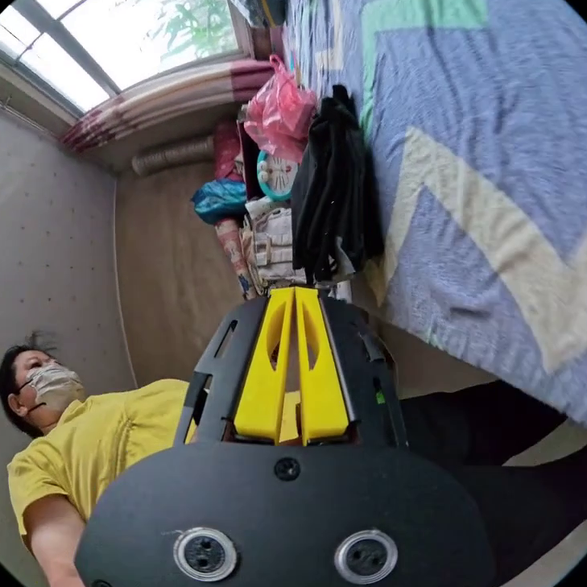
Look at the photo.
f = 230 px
point x=138, y=202 distance from viewpoint - 2.3 m
viewer distance to point x=208, y=163 - 2.2 m
depth order point x=157, y=113 vs point x=151, y=191 - farther - Point x=151, y=191
farther from viewpoint point x=199, y=261 vs point x=374, y=299 - Point x=199, y=261
point x=153, y=316 range from camera - 2.3 m
estimated 3D distance, point x=199, y=261 to point x=153, y=316 - 0.9 m
